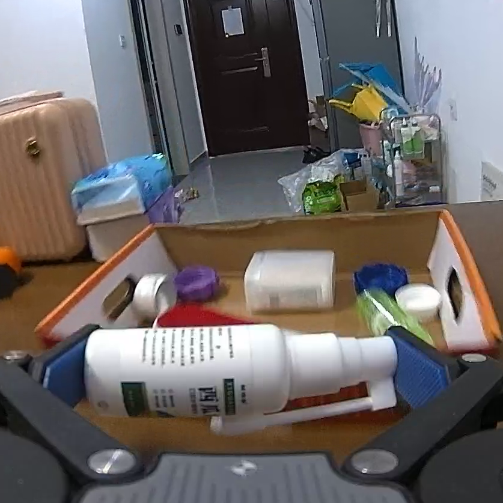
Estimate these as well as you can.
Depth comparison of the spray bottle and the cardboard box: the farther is the cardboard box.
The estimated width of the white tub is 8.6 centimetres.
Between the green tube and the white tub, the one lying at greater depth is the white tub.
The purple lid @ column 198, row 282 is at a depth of 46.9 centimetres.
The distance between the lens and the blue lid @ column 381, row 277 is 42.2 centimetres.
